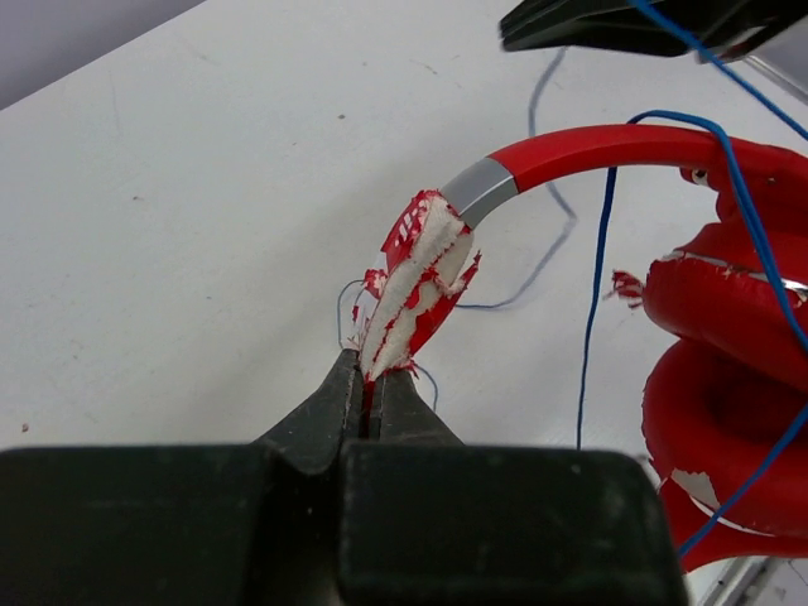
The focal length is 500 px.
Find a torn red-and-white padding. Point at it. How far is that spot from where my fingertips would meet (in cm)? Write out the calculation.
Where the fingertips would meet: pixel (376, 363), depth ≈ 14.9 cm
Torn red-and-white padding: pixel (413, 284), depth ≈ 11.2 cm
Forward = object depth - fingertip depth = 11.2 - 14.9 = -3.7 cm
Right of the fingertips ≈ 1.0 cm
Down from the fingertips ≈ -2.2 cm
Distance = √(forward² + right² + down²) = √((-3.7)² + 1.0² + (-2.2)²) = 4.4 cm
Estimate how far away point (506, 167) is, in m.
0.108
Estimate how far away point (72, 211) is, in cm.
44.0
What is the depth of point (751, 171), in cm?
12.1
